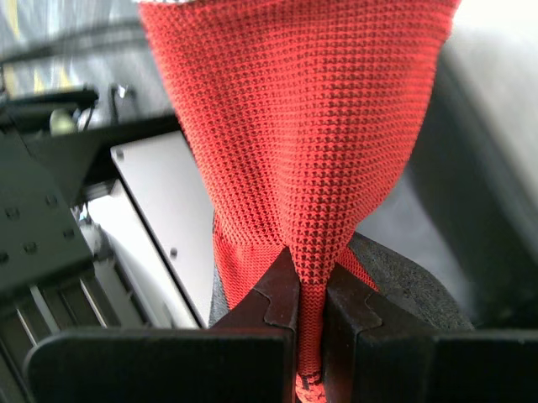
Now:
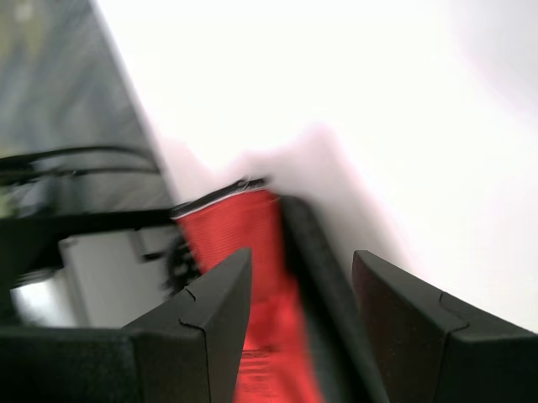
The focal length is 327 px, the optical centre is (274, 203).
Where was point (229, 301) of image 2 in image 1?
on the gripper
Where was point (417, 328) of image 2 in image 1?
on the gripper
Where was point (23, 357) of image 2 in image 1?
on the gripper
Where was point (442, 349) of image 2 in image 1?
on the gripper
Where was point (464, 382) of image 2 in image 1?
on the gripper
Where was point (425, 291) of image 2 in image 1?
on the gripper
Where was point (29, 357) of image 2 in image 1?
on the gripper
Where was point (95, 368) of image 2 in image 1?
on the gripper
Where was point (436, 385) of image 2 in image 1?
on the gripper
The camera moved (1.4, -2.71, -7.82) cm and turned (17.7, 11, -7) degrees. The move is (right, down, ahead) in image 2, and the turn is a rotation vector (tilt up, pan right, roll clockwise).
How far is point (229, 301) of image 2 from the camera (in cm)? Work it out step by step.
Same point in image 1: it moves with the camera, so can't triangulate
Estimated depth: about 7.3 cm
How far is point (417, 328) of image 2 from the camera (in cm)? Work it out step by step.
Same point in image 1: it moves with the camera, so can't triangulate
Estimated depth: about 6.6 cm
